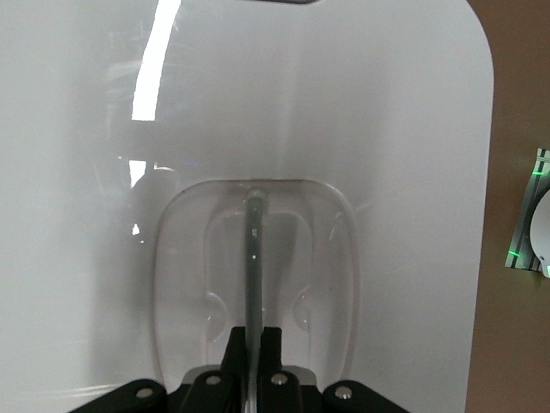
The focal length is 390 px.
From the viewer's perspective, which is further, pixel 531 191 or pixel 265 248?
pixel 531 191

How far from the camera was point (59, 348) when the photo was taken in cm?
17.9

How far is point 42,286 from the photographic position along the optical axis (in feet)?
0.573

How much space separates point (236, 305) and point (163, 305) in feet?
0.116

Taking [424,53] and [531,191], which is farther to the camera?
[531,191]

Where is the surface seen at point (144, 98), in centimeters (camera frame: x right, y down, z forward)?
(-5.9, -4.9, 17.4)

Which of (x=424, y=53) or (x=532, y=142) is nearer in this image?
(x=424, y=53)

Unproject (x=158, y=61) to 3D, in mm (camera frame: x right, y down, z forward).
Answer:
(-52, -64, 171)

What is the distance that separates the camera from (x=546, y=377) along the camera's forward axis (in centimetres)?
54.7

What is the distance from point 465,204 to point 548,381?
527 mm

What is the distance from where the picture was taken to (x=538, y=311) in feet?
1.703

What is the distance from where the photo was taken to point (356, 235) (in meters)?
0.195

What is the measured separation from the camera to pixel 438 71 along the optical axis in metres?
0.182

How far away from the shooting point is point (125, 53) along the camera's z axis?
16.9 centimetres

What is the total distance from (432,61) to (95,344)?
0.207 meters

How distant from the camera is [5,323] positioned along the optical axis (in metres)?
0.173

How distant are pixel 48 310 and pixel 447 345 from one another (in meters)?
0.196

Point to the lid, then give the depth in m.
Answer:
(76, 160), 0.173 m
